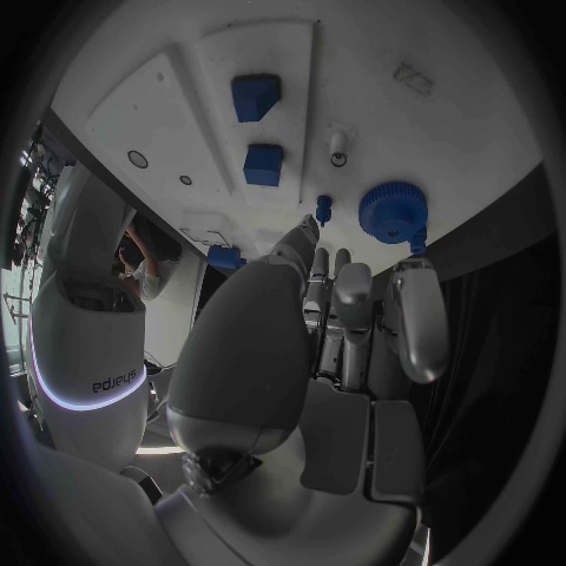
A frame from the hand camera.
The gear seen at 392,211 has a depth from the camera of four inches.
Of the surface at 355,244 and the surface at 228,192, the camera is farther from the surface at 355,244.
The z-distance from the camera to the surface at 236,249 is eleven inches.
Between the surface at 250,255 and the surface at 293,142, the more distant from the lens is the surface at 250,255.
